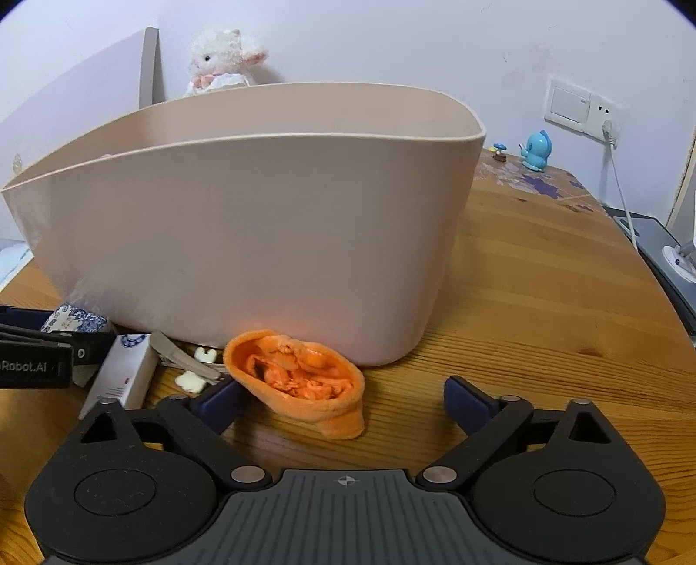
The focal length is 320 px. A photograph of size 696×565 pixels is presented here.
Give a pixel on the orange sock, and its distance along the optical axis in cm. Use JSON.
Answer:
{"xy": [302, 379], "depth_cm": 13.5}

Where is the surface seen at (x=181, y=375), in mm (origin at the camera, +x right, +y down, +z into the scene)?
(-88, 38, 158)

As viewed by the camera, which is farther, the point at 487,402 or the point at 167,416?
the point at 487,402

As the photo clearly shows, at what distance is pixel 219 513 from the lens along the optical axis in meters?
0.045

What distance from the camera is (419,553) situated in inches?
1.50

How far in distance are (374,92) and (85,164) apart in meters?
0.223

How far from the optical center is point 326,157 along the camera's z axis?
0.269ft

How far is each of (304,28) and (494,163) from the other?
1.352 feet

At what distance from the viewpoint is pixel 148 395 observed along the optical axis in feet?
0.496

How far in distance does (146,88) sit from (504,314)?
30.22 inches

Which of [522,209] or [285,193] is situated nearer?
[285,193]

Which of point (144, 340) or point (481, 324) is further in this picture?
point (481, 324)

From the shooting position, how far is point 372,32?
0.413m

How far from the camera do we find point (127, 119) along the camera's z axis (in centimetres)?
22.9

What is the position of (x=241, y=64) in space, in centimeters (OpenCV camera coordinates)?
(-17.5, -40.9, 41.9)

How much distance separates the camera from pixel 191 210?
0.098 m

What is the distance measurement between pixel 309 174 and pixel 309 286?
45 millimetres

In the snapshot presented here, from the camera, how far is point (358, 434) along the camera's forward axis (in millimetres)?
140
